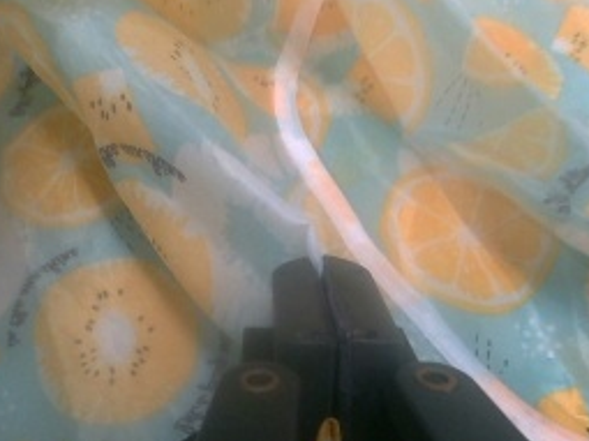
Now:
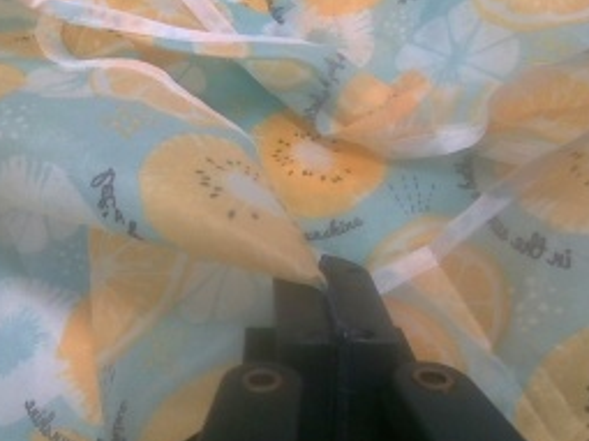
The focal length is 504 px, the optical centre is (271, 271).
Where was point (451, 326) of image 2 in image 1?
out of view
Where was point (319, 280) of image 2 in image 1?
moved
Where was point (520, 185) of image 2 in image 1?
out of view
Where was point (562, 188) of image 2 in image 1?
out of view
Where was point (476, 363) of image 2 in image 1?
out of view
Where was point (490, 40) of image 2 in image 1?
out of view
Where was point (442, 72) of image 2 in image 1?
out of view
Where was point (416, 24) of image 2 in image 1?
out of view
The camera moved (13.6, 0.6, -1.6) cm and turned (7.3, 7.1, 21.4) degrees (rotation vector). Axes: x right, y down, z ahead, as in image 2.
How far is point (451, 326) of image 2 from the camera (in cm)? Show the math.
In image 1: out of view, so can't triangulate
Depth ≈ 11.4 cm
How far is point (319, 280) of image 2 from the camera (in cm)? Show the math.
In image 1: it moved, so can't triangulate
Depth ≈ 10.1 cm
